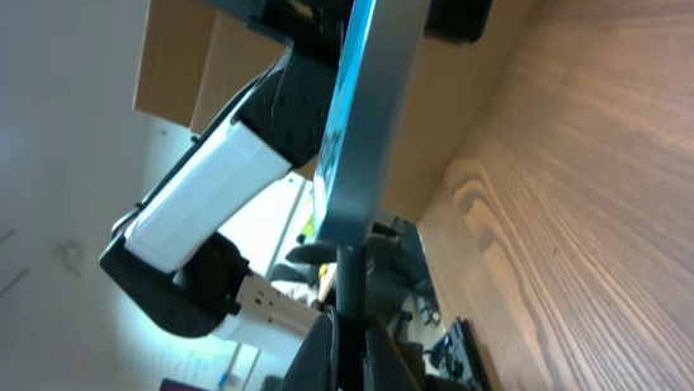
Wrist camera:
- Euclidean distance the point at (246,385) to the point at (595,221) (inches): 124
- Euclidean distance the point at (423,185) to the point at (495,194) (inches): 12
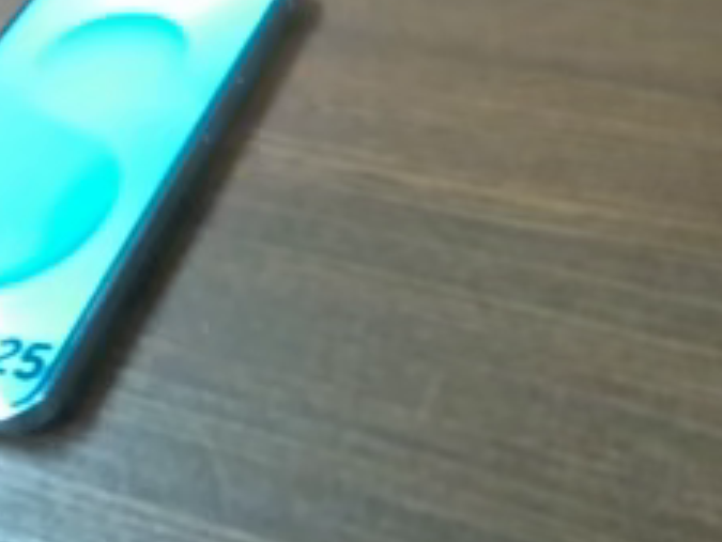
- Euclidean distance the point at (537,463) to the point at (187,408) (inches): 3
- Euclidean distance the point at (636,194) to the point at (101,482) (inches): 5
